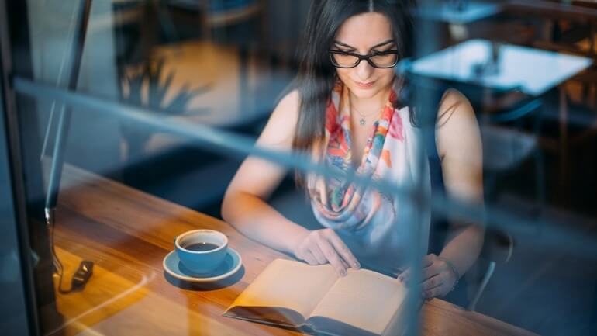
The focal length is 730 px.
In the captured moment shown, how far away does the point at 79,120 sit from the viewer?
0.99 meters

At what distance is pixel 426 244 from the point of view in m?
0.71

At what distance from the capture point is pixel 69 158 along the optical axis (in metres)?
1.02

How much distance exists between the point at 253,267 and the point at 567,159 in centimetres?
83

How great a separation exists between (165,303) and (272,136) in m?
0.23

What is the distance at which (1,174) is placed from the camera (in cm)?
88

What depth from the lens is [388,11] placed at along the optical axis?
29.5 inches

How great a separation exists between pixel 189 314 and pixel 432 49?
40 centimetres

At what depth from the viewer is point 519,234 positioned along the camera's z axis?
2.40 feet

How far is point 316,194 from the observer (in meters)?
0.81

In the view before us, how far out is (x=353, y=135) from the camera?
0.80 metres

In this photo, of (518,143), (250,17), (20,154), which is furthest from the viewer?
(250,17)

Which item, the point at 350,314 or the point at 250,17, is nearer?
the point at 350,314

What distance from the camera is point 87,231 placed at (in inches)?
37.6

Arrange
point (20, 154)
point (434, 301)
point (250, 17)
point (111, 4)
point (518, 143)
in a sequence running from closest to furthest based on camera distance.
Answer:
point (434, 301) → point (20, 154) → point (111, 4) → point (518, 143) → point (250, 17)

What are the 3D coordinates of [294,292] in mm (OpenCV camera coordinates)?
(-5, 133, 790)

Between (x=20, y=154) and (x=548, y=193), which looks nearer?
(x=20, y=154)

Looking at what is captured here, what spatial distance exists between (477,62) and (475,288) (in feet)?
3.79

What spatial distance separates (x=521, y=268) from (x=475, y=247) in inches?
3.4

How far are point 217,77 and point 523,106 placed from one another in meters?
1.19

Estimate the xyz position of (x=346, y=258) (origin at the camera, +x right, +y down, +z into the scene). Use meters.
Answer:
(0.05, 0.10, 0.80)

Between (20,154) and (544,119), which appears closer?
(20,154)

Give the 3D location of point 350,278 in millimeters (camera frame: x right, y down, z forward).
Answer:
(55, 118, 783)
